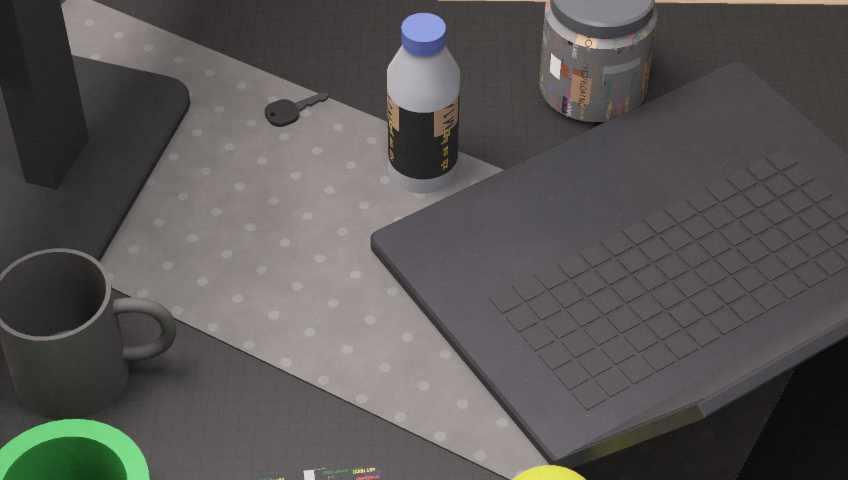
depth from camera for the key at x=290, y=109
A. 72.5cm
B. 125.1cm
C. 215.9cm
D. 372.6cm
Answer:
B
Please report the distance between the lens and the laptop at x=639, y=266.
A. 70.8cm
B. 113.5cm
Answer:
B
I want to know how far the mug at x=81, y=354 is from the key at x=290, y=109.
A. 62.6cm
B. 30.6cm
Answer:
B
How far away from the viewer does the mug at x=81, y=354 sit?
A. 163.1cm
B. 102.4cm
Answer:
B
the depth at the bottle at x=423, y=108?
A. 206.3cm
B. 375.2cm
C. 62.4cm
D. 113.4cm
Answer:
D
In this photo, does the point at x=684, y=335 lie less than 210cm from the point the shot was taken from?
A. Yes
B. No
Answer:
A
